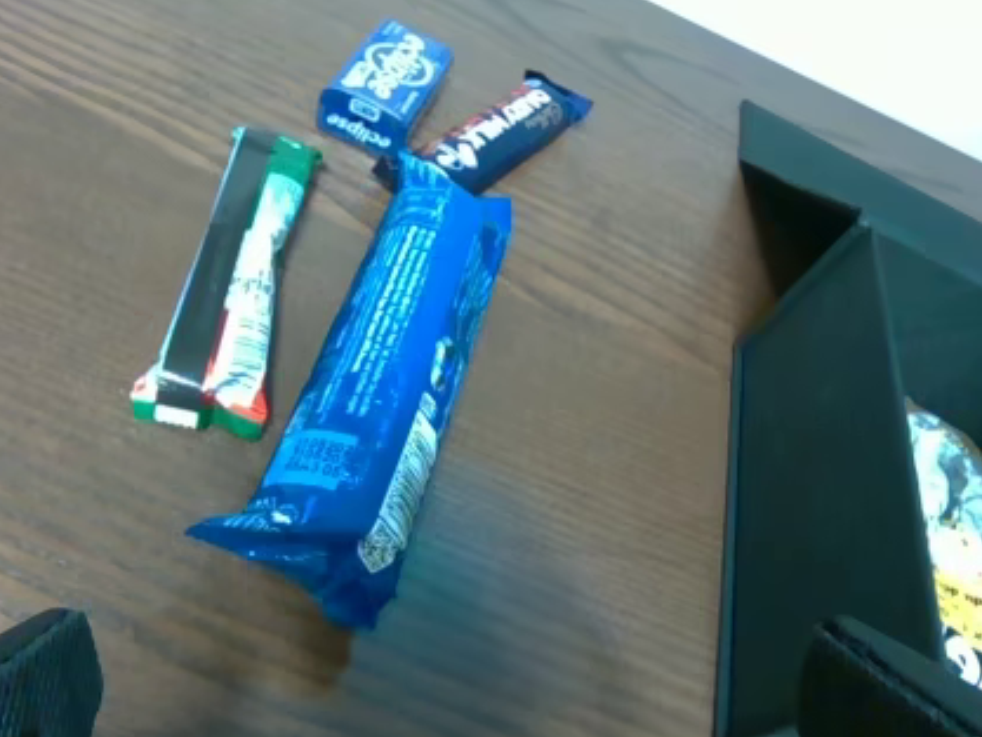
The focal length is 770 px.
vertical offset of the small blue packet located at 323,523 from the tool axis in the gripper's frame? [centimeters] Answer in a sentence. The gripper's vertical error to the small blue packet located at 323,523, expressed in its own frame, is 4.0 cm down.
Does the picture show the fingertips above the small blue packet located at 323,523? No.
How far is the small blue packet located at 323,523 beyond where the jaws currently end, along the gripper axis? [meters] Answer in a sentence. Along the gripper's pointing direction, the small blue packet located at 323,523 lies ahead of the fingertips by 0.081 m.
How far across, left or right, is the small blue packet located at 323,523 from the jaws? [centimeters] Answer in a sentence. For the fingers to line up with the small blue packet located at 323,523, the hand should shift 2.8 cm to the left.
